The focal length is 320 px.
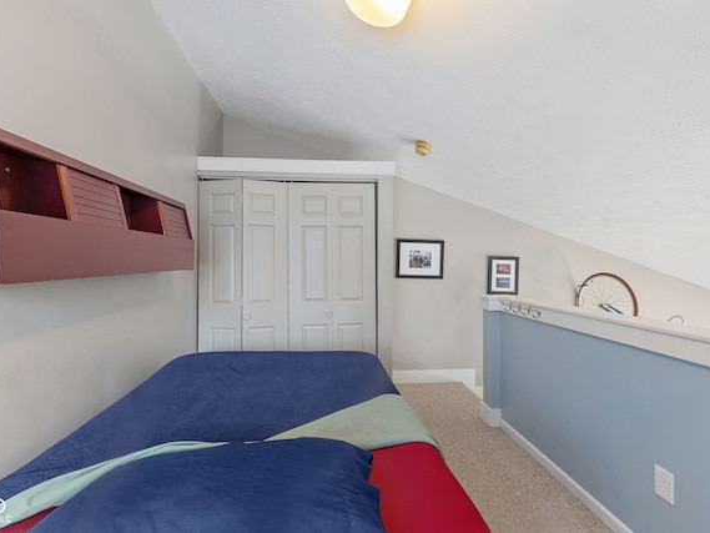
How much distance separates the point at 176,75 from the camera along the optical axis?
214 centimetres

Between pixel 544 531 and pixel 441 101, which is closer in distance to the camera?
pixel 544 531

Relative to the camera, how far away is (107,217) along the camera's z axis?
1.10 metres

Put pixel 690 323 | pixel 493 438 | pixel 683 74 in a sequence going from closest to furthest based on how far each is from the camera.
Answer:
pixel 683 74
pixel 493 438
pixel 690 323

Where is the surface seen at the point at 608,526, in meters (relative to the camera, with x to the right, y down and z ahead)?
(1.19, 1.22, 1.53)

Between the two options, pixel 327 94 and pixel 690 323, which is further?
pixel 690 323

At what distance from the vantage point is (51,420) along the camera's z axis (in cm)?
115

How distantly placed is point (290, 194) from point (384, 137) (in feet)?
2.99

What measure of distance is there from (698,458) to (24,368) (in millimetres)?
2361

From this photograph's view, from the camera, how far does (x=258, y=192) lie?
258 cm

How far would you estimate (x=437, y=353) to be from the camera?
3453 millimetres

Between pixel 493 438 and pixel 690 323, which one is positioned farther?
pixel 690 323

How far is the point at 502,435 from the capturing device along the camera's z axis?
2358 mm

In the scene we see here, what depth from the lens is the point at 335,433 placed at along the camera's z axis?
0.99 m

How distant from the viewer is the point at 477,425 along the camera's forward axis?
251cm

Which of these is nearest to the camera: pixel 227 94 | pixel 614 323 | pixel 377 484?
pixel 377 484

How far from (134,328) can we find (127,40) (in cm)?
144

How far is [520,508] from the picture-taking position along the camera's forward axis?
1650 millimetres

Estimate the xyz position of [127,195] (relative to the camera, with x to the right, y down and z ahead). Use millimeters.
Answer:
(-1026, -321, 1449)

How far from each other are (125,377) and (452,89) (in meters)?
2.28

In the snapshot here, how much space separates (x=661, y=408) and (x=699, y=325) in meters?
3.40

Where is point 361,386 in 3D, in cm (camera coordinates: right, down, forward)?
(3, 53, 143)

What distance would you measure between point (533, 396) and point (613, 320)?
0.85 m
